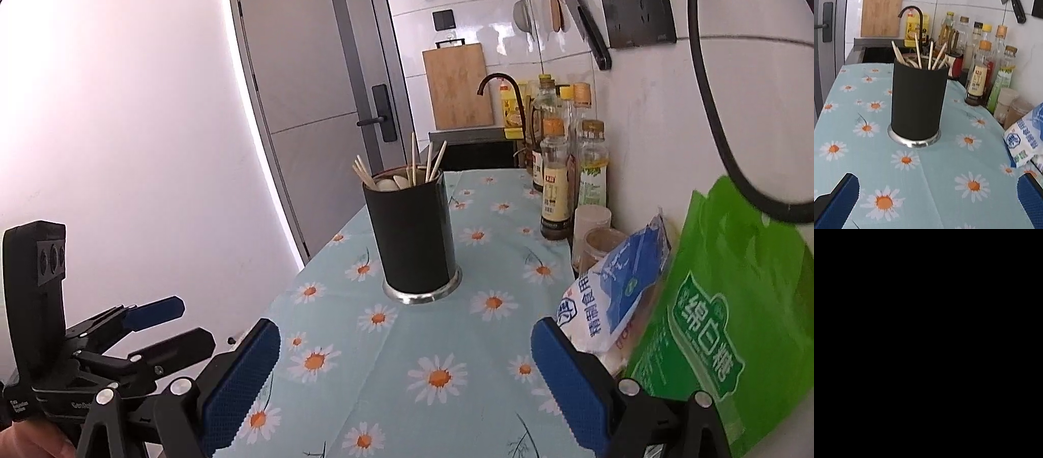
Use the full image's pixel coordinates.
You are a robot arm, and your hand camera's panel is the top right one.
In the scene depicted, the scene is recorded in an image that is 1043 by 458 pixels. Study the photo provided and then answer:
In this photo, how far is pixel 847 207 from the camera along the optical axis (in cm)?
9.1

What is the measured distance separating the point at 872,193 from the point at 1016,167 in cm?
28.9

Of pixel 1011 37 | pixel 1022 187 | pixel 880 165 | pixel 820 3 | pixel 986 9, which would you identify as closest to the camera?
pixel 1022 187

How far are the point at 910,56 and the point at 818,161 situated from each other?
11.15 inches

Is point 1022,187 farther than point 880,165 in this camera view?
No

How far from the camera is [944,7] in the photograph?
3.537 feet

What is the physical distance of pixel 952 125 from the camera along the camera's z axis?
0.491 m

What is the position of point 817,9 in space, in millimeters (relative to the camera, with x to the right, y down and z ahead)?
(-751, -705, 1033)

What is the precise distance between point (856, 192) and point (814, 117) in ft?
5.239

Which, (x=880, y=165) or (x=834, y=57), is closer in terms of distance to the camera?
(x=880, y=165)

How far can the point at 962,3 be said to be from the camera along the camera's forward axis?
2.770ft

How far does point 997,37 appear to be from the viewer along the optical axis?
1.765 ft

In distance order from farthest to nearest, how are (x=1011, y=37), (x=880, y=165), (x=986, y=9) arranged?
1. (x=986, y=9)
2. (x=1011, y=37)
3. (x=880, y=165)

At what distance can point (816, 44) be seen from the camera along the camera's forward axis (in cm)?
115.5

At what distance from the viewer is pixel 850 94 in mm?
577

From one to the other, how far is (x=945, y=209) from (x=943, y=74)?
232 mm

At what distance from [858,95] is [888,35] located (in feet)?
2.672

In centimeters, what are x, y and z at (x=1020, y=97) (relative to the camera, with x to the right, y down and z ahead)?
(26.6, -5.2, 52.7)

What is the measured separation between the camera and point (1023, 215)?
0.896ft

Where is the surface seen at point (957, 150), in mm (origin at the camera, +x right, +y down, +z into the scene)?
(61, 75, 411)

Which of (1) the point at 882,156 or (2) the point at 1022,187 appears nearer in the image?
(2) the point at 1022,187

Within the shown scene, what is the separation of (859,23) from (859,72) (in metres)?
0.632

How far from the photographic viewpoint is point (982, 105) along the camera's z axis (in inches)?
23.97
